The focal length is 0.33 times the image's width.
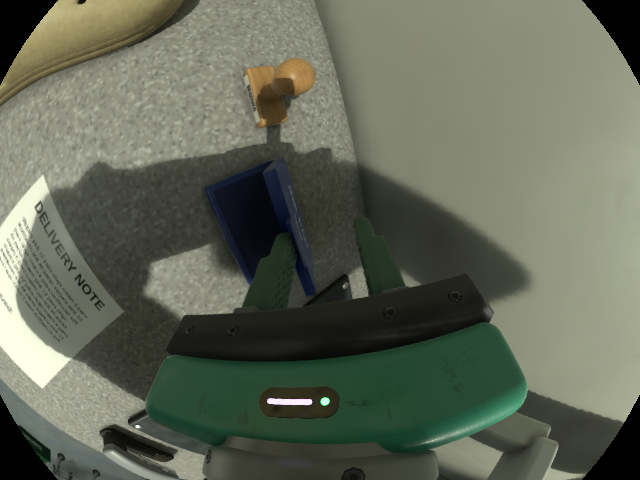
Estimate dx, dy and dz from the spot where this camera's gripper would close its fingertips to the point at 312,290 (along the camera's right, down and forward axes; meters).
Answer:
(-0.009, 0.045, 0.028)

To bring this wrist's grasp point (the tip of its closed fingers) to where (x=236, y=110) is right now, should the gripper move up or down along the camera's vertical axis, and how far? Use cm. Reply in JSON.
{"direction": "up", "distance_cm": 11.9}

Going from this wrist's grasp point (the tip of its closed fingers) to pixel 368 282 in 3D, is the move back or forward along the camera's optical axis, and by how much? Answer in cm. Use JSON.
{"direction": "back", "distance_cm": 5.7}

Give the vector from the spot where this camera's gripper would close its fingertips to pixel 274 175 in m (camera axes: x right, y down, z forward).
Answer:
(-0.032, -0.040, -0.020)

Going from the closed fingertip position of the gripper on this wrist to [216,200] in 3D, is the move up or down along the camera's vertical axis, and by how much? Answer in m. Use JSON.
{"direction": "up", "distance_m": 0.032}

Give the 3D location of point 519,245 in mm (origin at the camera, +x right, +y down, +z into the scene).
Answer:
(211, 6, 157)

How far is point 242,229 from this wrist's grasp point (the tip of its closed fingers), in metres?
0.083

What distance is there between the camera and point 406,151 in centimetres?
21.9

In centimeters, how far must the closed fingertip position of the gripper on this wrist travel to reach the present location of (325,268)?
14.4

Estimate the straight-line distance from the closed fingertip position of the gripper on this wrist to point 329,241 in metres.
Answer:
0.131

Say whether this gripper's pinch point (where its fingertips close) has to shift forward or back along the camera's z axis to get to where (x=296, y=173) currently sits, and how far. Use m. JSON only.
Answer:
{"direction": "forward", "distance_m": 0.072}

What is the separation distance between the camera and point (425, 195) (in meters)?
0.229

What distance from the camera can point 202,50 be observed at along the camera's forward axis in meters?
0.120

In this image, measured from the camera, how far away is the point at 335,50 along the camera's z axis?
20.0 centimetres

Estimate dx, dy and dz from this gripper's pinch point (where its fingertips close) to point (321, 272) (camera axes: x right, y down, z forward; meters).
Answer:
(-0.001, 0.046, 0.135)

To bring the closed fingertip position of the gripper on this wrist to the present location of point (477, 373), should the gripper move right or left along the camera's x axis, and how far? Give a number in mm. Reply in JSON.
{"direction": "right", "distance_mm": 32}

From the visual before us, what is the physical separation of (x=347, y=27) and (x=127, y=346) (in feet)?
1.425

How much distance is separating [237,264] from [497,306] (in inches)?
12.70

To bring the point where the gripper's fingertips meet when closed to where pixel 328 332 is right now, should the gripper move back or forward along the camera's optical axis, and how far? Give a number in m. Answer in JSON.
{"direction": "back", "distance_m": 0.097}

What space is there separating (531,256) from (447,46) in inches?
8.92
